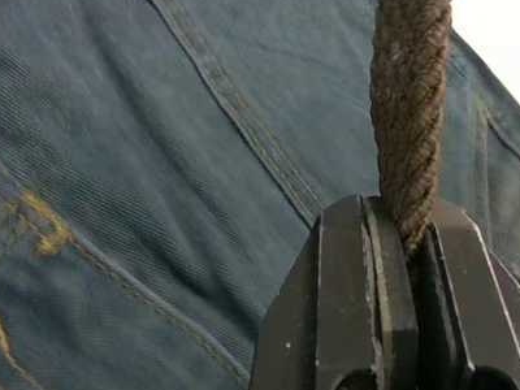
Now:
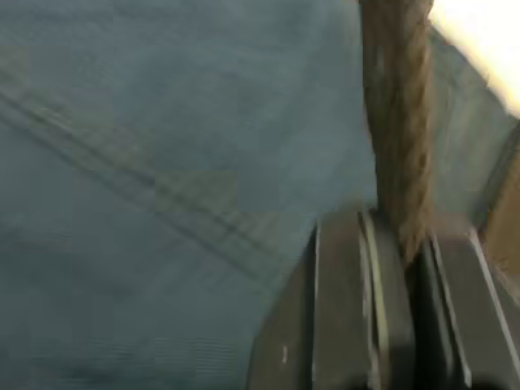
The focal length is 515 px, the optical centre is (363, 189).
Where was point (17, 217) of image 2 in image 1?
[200, 142]
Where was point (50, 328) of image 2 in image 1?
[207, 220]
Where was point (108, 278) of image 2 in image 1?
[247, 201]
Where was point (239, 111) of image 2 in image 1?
[355, 115]
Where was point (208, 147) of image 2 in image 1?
[329, 134]
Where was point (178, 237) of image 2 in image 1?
[297, 189]
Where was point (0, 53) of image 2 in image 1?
[210, 29]
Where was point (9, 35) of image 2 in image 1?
[217, 19]
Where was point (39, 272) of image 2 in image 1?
[207, 182]
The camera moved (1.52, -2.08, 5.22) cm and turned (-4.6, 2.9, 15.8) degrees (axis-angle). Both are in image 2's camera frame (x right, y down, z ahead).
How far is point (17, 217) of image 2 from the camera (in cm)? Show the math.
Match in image 1: (200, 142)
Lens distortion: too large to triangulate
Estimated depth ≈ 12.9 cm
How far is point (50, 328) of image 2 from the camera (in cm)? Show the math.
Match in image 1: (207, 220)
Lens distortion: too large to triangulate
Estimated depth ≈ 12.0 cm
